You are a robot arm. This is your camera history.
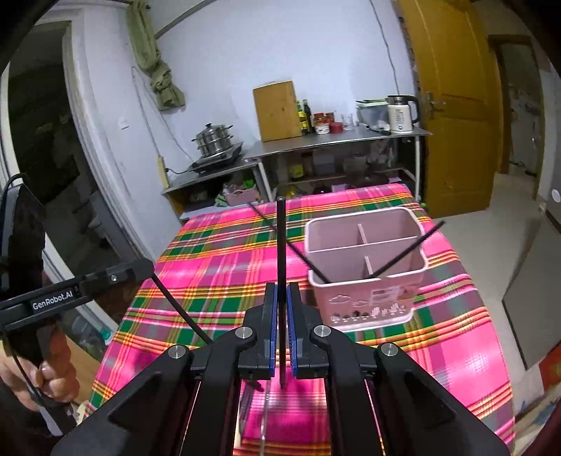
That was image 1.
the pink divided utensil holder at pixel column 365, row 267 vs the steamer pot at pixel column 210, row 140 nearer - the pink divided utensil holder
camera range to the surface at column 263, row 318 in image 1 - 8.7cm
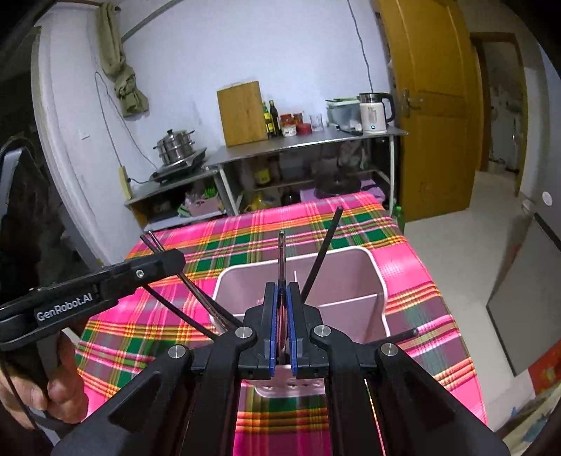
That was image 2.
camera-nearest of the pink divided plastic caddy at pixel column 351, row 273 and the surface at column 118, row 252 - the pink divided plastic caddy at pixel column 351, row 273
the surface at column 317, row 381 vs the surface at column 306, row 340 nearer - the surface at column 306, row 340
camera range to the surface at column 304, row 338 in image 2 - 7.7cm
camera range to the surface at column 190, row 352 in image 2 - 6.6cm
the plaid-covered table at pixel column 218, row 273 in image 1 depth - 46.7cm
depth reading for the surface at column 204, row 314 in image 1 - 38.3cm
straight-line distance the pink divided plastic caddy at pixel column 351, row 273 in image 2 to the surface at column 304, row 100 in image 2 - 147.7cm
